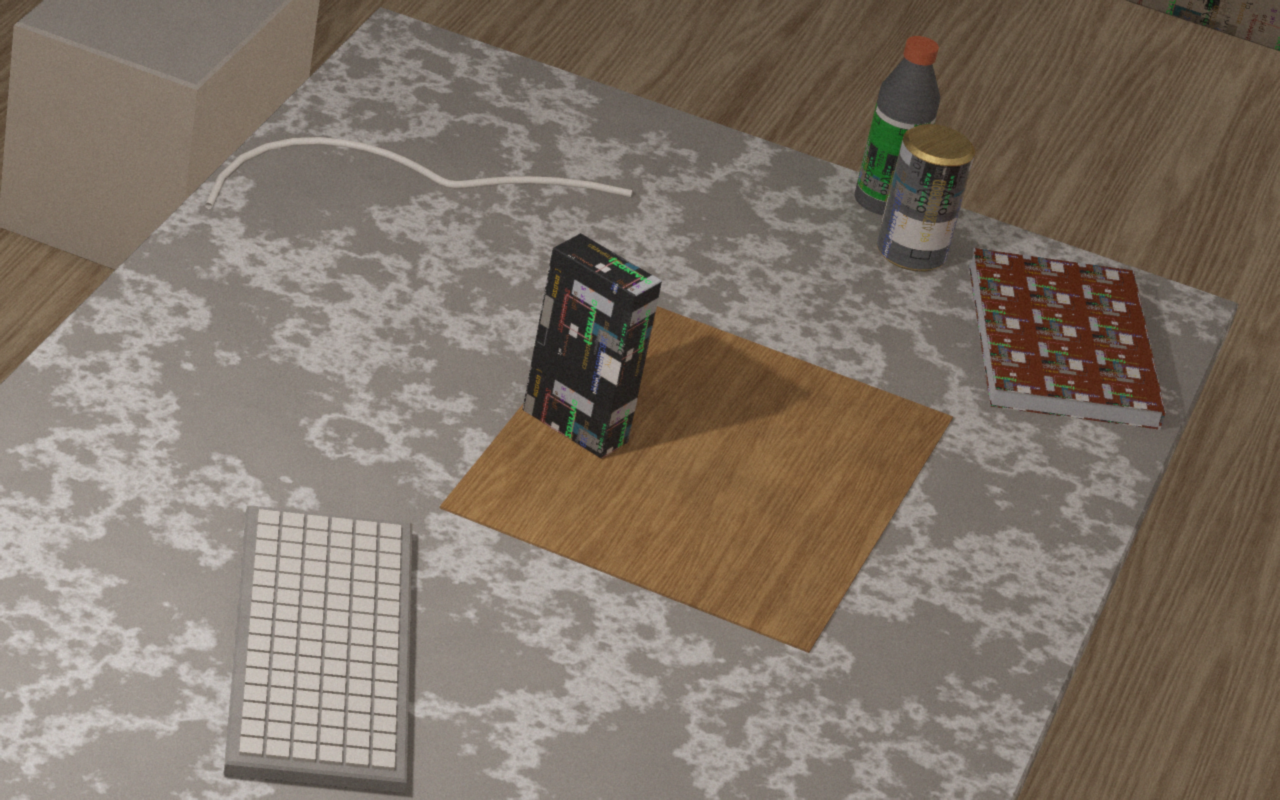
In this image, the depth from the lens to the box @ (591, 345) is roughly 2.85 m.
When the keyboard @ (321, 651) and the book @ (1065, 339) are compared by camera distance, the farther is the book.
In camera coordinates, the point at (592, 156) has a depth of 3.28 m.
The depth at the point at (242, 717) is 2.54 m.
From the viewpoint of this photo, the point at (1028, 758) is 2.68 m away.
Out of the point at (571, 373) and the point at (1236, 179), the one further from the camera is the point at (1236, 179).
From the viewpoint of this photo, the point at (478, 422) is 2.91 m away.
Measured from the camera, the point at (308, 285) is 3.03 m away.
